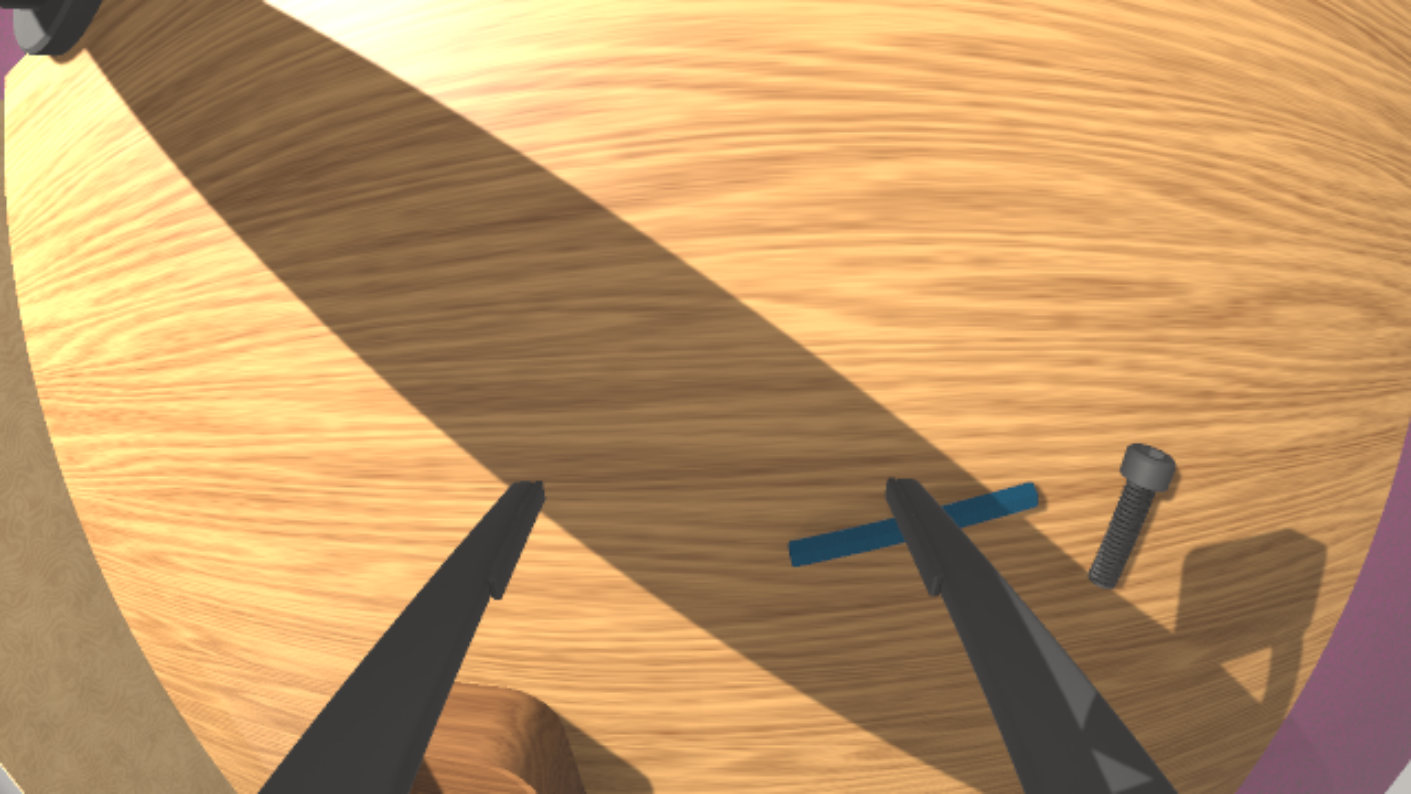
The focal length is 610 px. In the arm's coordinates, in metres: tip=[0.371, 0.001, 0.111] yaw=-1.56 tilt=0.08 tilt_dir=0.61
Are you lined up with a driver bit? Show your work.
Driver bit: at (889, 532)
Going straight down, the gripper lands at: (719, 434)
Error right in the image ≈ 0.050 m
Error up in the image ≈ -0.029 m
Image right, in the arm's axes = (cos(yaw), sin(yaw)) = (cos(-1.56), sin(-1.56)) = (0.011, -1.000)
Image up, in the arm's axes = (-sin(yaw), cos(yaw)) = (1.000, 0.011)
Move = error right × image right + error up × image up = 0.050 × (0.011, -1.000) + (-0.029) × (1.000, 0.011) = (-0.028, -0.050) m
Target = tip + move = (0.371, 0.001) + (-0.028, -0.050) = (0.343, -0.049) m
Length of the move = √((-0.028)² + (-0.050)²) = 0.057 m
Lined up (within 0.02 m)? 0.057 ≥ 0.02, so no
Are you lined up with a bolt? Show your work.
Bolt: at (1132, 510)
Going straight down, the gripper lands at: (719, 434)
Error right in the image ≈ 0.134 m
Error up in the image ≈ -0.023 m
Image right, in the arm's axes = (cos(yaw), sin(yaw)) = (cos(-1.56), sin(-1.56)) = (0.011, -1.000)
Image up, in the arm's axes = (-sin(yaw), cos(yaw)) = (1.000, 0.011)
Move = error right × image right + error up × image up = 0.134 × (0.011, -1.000) + (-0.023) × (1.000, 0.011) = (-0.022, -0.134) m
Target = tip + move = (0.371, 0.001) + (-0.022, -0.134) = (0.349, -0.133) m
Length of the move = √((-0.022)² + (-0.134)²) = 0.136 m
Lined up (within 0.02 m)? 0.136 ≥ 0.02, so no
